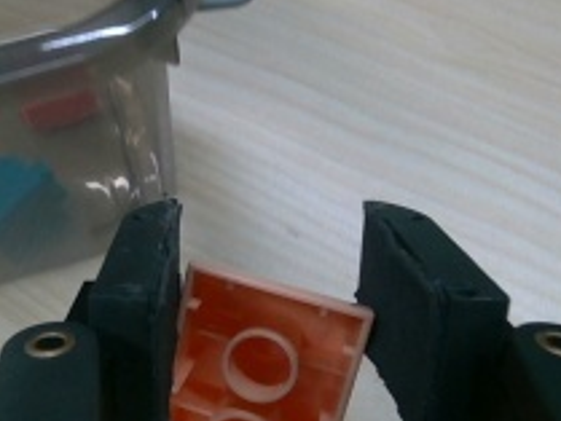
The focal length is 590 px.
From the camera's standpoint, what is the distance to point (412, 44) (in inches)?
11.19

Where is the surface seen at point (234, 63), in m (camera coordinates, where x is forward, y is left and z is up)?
(0.276, 0.022, 0.070)

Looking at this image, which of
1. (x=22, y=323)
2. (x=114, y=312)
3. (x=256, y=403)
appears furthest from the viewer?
(x=22, y=323)

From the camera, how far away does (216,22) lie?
11.32 inches

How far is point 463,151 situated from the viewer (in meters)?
0.258

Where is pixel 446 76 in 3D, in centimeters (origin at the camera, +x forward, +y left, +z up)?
(27.6, -7.5, 6.2)

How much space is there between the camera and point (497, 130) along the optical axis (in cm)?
26.3

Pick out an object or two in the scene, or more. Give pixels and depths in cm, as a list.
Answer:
- orange brick (259,403): 9.3 cm

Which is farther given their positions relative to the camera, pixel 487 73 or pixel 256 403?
pixel 487 73

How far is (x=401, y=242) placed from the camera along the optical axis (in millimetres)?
89

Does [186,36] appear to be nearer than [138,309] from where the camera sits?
No

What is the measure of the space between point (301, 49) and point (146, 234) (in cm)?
21.1

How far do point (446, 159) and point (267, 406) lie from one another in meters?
0.185

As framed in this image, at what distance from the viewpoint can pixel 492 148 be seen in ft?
0.849

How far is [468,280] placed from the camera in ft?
0.255

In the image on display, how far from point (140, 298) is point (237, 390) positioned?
2.9cm

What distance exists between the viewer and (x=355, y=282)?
0.228 meters

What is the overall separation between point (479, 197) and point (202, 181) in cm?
11.4
